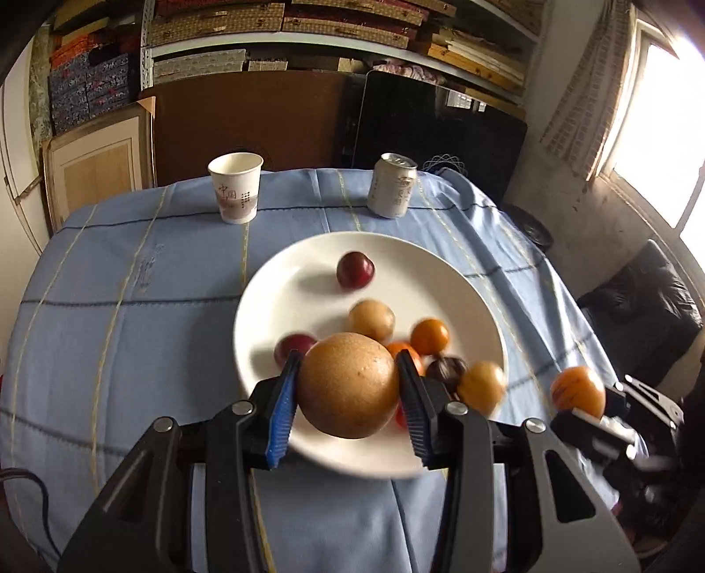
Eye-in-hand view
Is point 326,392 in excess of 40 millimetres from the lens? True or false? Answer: true
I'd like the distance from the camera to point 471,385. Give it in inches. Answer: Estimated at 7.4 inches.
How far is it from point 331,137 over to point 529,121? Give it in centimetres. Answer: roughly 117.0 centimetres
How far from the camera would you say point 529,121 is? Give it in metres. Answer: About 1.078 metres.
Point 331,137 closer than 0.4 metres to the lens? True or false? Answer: false
